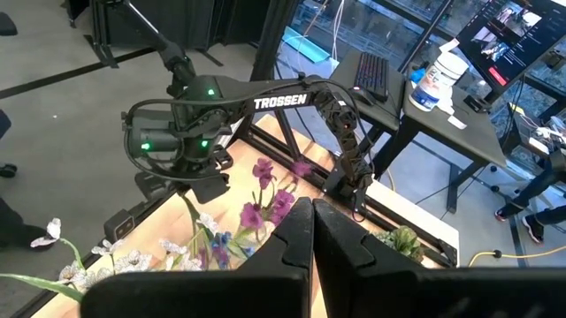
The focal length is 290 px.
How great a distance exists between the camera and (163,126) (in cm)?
42.3

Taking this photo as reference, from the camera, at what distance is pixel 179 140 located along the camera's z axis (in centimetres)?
44.4

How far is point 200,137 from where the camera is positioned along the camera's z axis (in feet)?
1.445

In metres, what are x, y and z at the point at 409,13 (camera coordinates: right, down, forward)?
(1.344, -1.633, 3.181)

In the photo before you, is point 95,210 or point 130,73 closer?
point 95,210

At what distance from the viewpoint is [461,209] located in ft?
7.955

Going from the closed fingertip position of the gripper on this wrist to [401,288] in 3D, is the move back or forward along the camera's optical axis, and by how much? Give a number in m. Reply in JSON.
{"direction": "back", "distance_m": 0.069}

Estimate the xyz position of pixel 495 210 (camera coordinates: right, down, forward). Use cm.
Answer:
(188.4, 46.6, 258.6)

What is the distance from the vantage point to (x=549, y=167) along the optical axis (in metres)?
1.877

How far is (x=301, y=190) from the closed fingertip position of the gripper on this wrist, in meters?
0.728

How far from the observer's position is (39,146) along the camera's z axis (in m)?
1.552

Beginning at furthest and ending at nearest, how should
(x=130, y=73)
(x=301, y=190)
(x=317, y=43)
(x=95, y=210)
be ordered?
(x=317, y=43)
(x=130, y=73)
(x=95, y=210)
(x=301, y=190)

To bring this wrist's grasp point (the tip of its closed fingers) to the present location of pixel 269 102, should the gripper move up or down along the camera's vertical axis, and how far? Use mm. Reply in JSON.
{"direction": "up", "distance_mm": 110}

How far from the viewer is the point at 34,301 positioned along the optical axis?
462 millimetres

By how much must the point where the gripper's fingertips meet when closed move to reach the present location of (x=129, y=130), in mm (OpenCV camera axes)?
(-236, -60, 295)

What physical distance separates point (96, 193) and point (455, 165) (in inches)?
118.89

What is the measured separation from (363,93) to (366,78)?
0.161m

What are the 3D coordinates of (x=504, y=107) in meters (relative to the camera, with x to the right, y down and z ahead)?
(1.898, -0.460, 2.498)

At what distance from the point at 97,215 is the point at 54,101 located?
91.0cm

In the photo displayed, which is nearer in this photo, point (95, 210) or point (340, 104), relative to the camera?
point (340, 104)

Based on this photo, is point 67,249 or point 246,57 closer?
point 67,249

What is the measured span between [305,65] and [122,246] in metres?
3.016

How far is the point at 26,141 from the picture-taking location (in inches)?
60.75

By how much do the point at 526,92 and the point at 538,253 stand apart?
1.763 meters

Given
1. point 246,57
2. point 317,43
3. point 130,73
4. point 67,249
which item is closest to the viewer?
point 67,249

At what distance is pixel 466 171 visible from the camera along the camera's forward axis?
2.484 metres
